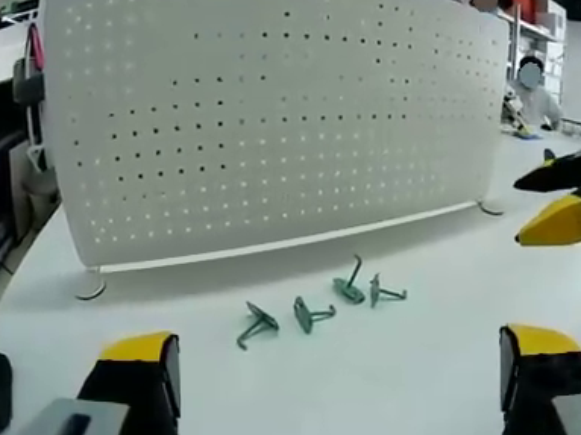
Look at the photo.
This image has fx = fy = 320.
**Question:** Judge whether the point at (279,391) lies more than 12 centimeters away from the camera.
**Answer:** Yes

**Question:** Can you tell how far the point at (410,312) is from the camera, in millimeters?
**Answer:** 324 millimeters

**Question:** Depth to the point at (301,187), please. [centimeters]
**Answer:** 42.5 centimeters

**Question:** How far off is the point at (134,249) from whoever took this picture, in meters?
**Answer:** 0.388 meters

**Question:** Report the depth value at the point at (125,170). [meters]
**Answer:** 0.344 meters

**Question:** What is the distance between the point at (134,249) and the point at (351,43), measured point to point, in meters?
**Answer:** 0.386 meters

